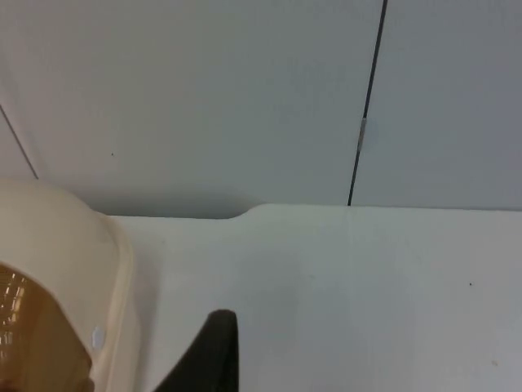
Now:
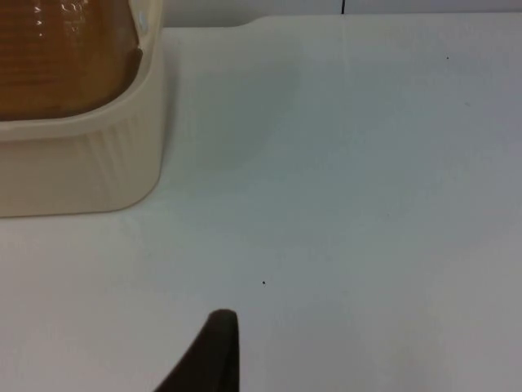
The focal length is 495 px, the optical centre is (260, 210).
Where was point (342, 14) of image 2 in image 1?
[349, 205]
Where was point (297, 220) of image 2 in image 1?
out of view
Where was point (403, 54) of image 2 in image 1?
[418, 272]
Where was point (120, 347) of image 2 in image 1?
out of view
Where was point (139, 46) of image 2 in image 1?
[90, 374]
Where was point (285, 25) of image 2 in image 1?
[285, 218]
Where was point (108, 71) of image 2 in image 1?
out of view
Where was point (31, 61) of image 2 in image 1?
out of view
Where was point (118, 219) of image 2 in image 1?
out of view
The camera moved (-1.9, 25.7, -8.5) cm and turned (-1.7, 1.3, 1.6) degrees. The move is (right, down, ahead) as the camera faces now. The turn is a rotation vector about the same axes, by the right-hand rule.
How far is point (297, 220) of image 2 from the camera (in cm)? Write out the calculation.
Same point in image 1: out of view, so can't triangulate
Depth by eye ~ 48.9 cm
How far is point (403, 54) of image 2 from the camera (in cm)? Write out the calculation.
Same point in image 1: (418, 272)
Lens distortion: small
With the camera's turn undone = (418, 272) rotated by (1.7, -1.3, -1.6) degrees = (407, 253)
Shift in y = 253 - 54 = 199 px
Pixels from centre = 253 - 210 = 43 px
Depth = (focal length * move down - pixels from centre * move ahead) / shift = (495 * 25.7 - 43 * (-8.5)) / 199 = (12721.5 - (-365.5)) / 199 = 13087 / 199 = 65.8 cm
